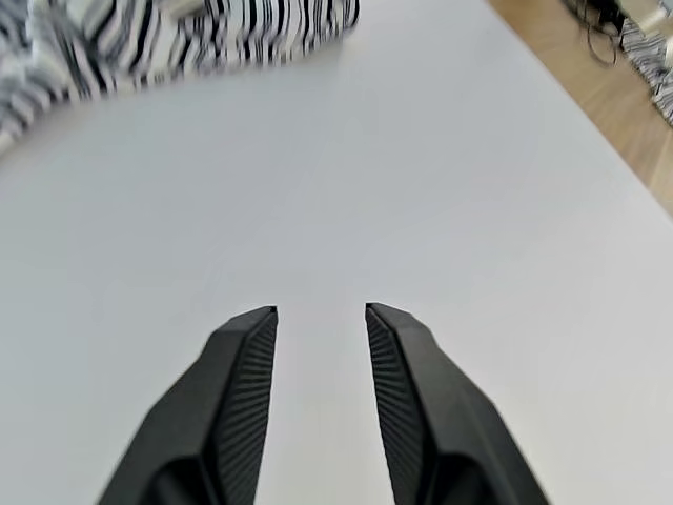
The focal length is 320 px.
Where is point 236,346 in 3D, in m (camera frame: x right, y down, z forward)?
(-0.022, 0.016, 0.073)

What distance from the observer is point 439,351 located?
71 mm

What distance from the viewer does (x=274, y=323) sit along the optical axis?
0.097m

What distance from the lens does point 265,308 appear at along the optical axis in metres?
0.100

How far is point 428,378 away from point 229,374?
0.041m

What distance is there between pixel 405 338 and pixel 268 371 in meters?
0.038

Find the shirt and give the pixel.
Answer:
[189, 41]

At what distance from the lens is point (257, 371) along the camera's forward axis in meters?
0.077

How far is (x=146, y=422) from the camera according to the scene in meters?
0.060

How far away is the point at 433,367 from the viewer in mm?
67

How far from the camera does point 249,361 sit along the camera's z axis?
0.074 meters

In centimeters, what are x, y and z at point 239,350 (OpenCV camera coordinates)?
(-2.1, 1.7, 7.2)

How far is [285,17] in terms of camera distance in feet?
0.641
